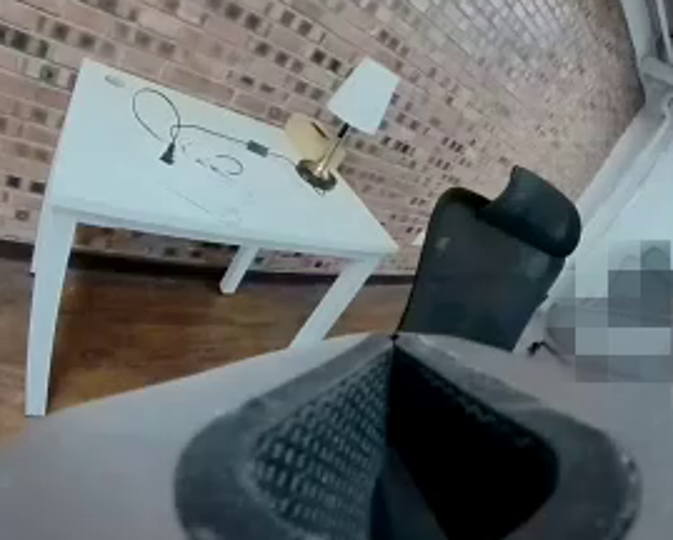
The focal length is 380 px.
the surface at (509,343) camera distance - 109.2 cm
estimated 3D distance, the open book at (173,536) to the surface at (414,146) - not in view
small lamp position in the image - (361,101)
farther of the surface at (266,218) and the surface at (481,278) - the surface at (481,278)
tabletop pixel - (163,186)
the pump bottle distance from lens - can't see any pump bottle
